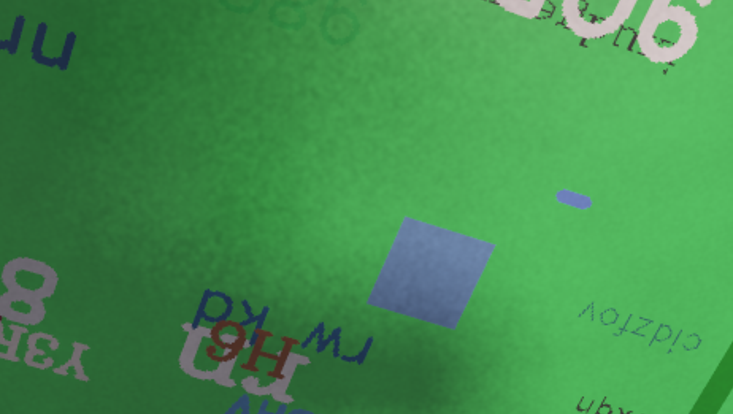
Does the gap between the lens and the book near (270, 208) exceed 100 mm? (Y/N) Y
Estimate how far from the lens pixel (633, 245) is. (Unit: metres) About 0.168 m.
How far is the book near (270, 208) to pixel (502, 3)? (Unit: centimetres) ~3.8 cm
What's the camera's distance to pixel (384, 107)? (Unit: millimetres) Estimated at 157 mm.
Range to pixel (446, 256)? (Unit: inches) Roughly 6.6 in from the viewpoint.
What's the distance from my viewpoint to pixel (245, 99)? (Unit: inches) Estimated at 6.1 in.
